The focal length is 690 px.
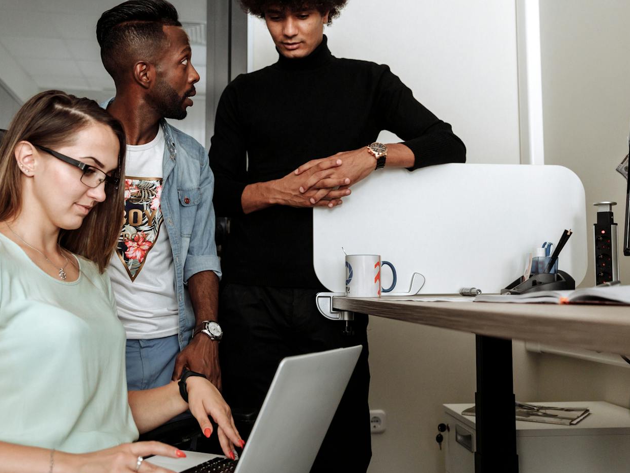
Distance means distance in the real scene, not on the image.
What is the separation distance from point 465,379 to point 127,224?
142cm

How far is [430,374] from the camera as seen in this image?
2605 millimetres

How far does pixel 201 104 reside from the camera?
8.51ft

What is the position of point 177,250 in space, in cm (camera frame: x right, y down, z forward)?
(-37, 4, 190)

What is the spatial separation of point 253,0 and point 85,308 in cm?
109

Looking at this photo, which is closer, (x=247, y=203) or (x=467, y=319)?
(x=467, y=319)

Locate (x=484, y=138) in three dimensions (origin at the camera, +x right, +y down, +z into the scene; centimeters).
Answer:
(67, -38, 270)

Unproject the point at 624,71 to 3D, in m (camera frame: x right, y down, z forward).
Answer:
(0.94, -0.50, 2.09)

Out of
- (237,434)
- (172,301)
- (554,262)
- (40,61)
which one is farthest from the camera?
(40,61)

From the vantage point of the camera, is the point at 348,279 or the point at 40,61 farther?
the point at 40,61

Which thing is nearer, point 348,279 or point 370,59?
point 348,279

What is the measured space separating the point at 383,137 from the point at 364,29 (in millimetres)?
433

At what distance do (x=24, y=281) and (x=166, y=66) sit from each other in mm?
1093

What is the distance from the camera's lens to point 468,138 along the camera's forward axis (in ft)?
8.85

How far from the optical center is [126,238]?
1.87 metres

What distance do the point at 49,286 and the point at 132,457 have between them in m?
0.35

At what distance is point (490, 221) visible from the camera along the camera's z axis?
1.77 metres

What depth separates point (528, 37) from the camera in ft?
8.69

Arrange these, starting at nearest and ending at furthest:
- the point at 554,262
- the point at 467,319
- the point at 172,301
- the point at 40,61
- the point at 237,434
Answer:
1. the point at 467,319
2. the point at 237,434
3. the point at 554,262
4. the point at 172,301
5. the point at 40,61

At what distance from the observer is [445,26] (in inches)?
106

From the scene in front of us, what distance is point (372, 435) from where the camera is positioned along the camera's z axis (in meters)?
2.60

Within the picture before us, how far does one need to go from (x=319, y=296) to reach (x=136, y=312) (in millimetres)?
506

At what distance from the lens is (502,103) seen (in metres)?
2.71
